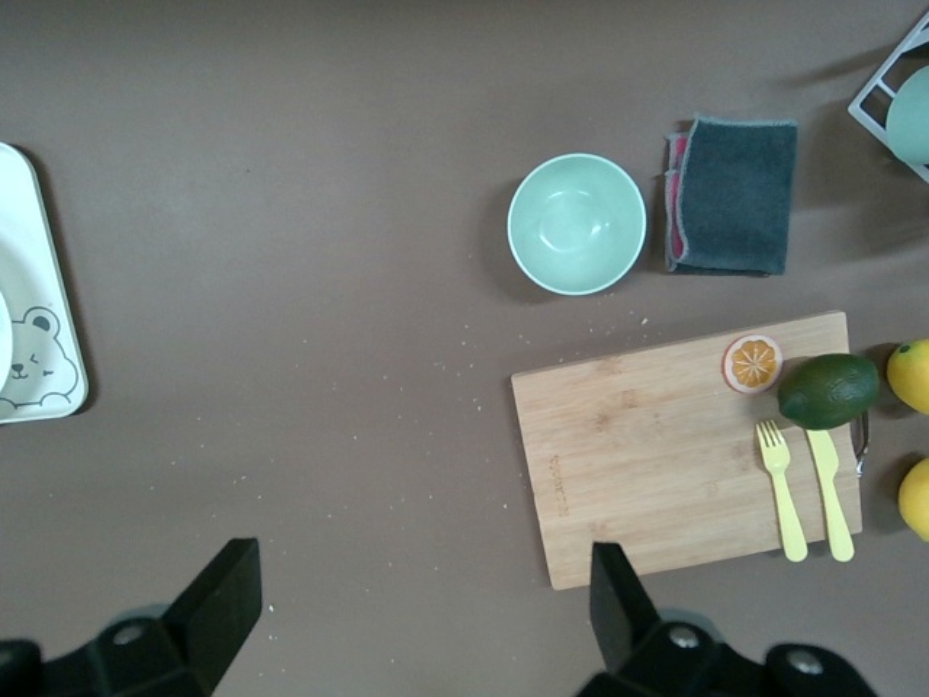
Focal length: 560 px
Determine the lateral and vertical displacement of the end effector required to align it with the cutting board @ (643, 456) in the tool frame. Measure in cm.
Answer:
right: 19.1 centimeters / down: 9.3 centimeters
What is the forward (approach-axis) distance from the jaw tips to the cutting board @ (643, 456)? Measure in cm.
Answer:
~39.1 centimeters
